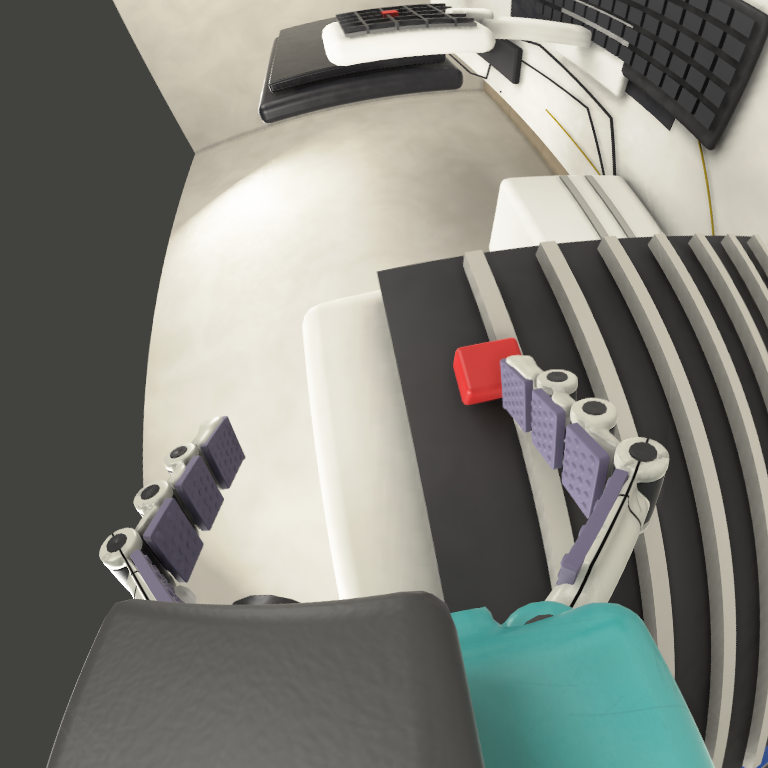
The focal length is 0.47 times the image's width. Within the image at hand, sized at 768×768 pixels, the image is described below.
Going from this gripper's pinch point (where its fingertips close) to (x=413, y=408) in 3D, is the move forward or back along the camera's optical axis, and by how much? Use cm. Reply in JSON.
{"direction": "forward", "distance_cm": 6.2}

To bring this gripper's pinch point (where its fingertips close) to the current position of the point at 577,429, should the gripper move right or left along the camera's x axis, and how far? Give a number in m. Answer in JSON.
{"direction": "right", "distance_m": 0.061}

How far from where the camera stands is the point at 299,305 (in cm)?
184.9

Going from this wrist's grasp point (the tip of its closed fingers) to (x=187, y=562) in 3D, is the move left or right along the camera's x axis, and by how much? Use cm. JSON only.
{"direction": "left", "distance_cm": 5.4}

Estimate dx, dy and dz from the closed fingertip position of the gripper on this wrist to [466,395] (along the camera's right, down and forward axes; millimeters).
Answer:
(49, -6, 28)

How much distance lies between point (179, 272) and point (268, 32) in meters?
2.06

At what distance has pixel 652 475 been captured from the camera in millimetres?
67

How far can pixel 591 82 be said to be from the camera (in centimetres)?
58.4

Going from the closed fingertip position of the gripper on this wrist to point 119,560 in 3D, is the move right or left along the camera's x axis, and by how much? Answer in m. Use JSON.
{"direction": "left", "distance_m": 0.064}

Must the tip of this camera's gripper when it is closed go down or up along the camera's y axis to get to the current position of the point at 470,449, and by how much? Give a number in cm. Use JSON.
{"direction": "down", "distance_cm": 2.6}

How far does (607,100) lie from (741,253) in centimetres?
70.2

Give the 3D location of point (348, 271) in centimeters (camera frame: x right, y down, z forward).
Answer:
(-19.1, -60.6, 189.2)

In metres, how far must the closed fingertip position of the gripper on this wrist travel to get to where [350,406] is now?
0.10

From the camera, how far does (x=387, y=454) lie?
0.23 m

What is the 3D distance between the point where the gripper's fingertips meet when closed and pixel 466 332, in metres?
0.11

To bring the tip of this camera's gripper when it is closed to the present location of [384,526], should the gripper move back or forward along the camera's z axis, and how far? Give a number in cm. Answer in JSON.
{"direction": "forward", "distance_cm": 6.8}

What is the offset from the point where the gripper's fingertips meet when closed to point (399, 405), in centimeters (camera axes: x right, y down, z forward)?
(1.8, 0.3, 9.5)

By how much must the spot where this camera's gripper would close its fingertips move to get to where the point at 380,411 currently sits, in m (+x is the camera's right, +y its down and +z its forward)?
(0.006, 0.007, 0.095)

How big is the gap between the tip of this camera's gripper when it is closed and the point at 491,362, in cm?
7.0

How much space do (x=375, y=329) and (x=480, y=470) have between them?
129 millimetres
